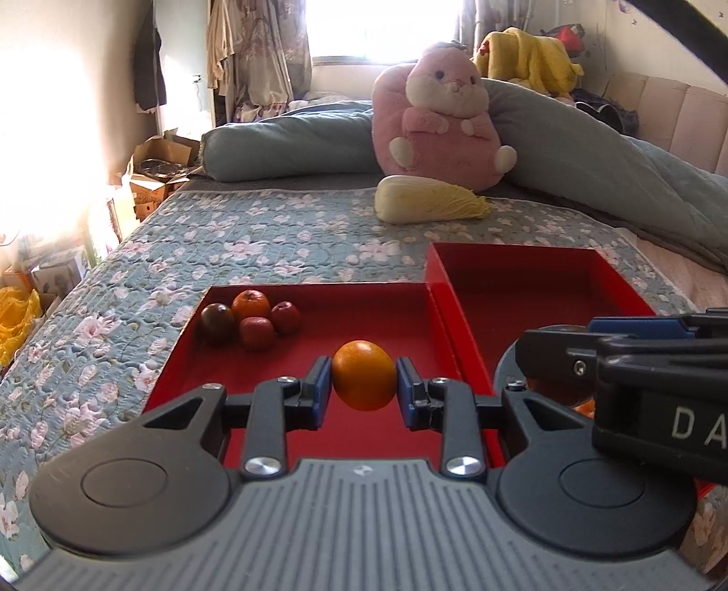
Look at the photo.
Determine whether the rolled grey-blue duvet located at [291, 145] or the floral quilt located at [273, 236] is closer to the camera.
floral quilt
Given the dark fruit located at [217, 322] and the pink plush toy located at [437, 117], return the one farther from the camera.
pink plush toy
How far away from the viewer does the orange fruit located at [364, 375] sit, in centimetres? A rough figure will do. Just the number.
14
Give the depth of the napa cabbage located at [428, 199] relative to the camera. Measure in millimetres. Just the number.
548
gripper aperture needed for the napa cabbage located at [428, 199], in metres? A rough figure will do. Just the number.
0.07
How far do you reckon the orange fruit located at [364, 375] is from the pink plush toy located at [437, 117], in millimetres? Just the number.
653
